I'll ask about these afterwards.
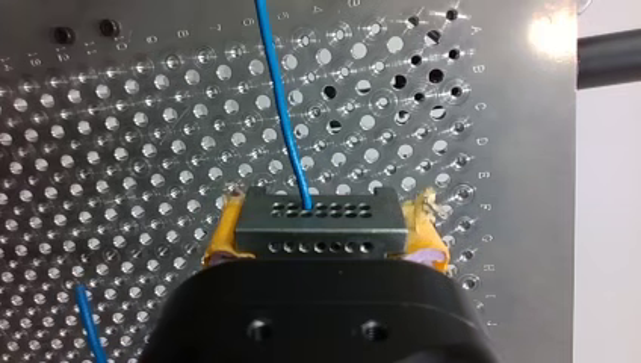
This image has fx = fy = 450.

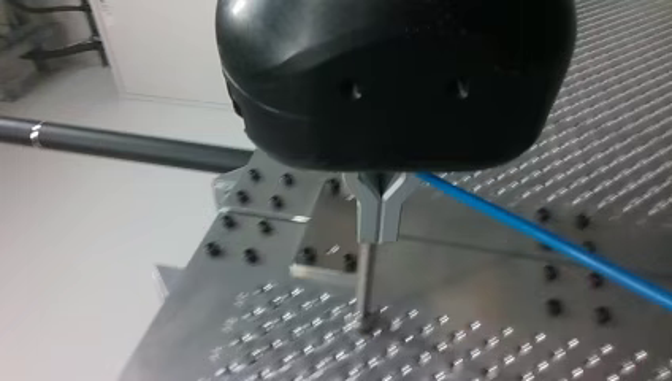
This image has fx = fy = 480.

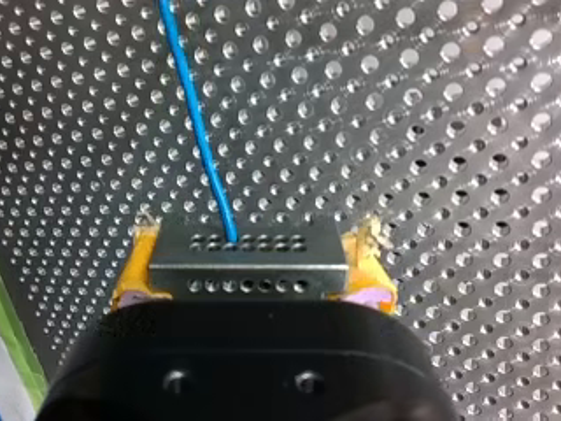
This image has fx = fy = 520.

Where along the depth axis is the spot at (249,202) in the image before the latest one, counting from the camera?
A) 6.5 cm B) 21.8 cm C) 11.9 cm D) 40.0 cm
D) 40.0 cm
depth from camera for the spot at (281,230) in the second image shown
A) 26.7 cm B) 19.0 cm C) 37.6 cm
C) 37.6 cm
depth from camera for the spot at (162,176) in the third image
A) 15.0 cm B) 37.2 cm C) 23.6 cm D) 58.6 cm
B) 37.2 cm
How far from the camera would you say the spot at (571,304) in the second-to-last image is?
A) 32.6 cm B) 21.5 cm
A) 32.6 cm
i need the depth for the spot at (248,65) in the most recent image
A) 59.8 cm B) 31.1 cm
B) 31.1 cm
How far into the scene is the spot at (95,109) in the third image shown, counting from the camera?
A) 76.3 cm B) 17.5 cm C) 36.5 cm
C) 36.5 cm
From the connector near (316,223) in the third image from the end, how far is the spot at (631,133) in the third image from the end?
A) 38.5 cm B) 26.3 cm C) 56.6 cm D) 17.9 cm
B) 26.3 cm
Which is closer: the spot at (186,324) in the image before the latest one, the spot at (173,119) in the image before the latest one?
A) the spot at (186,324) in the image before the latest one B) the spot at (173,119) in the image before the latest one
A) the spot at (186,324) in the image before the latest one
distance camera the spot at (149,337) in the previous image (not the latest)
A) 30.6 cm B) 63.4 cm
A) 30.6 cm
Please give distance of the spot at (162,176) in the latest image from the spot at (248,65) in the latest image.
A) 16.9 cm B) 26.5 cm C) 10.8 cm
C) 10.8 cm
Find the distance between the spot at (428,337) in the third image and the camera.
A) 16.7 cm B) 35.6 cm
B) 35.6 cm
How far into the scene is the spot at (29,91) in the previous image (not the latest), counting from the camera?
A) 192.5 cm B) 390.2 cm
A) 192.5 cm
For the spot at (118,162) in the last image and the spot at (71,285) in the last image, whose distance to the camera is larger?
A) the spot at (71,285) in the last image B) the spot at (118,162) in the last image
A) the spot at (71,285) in the last image
